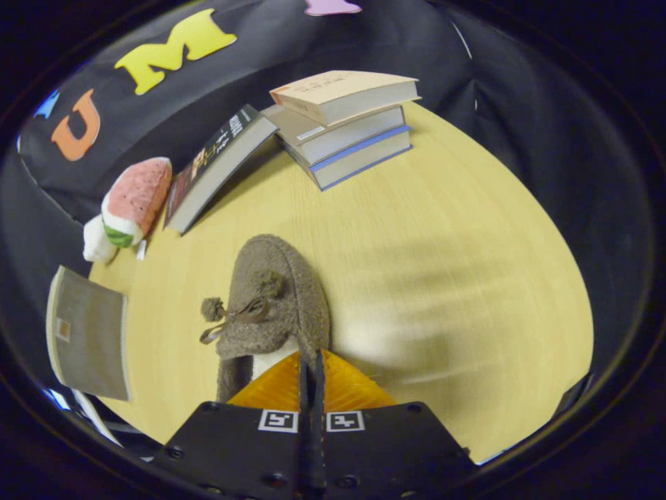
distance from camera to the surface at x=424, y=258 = 0.21 m.
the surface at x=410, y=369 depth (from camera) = 0.15 m.
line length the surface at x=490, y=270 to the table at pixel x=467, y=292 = 0.04 m.
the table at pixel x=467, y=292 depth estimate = 0.18 m.
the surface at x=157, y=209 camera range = 0.41 m.
